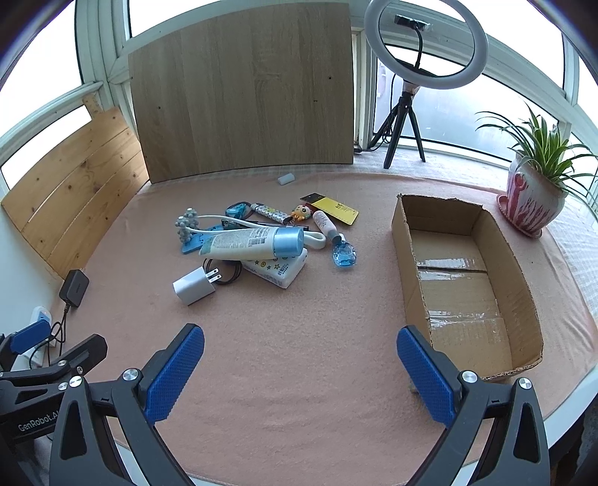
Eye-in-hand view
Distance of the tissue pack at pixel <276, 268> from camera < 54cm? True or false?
True.
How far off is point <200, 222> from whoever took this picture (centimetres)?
Around 39.3cm.
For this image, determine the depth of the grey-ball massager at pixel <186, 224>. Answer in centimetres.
Around 33.0cm.
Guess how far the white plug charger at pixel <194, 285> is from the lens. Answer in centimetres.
Around 26.4cm.
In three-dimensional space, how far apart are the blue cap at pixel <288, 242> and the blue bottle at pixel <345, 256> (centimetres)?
Around 8.2cm.
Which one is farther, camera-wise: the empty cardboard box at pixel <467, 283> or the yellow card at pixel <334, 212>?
The yellow card.
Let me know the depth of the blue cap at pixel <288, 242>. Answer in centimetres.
Around 26.4cm.
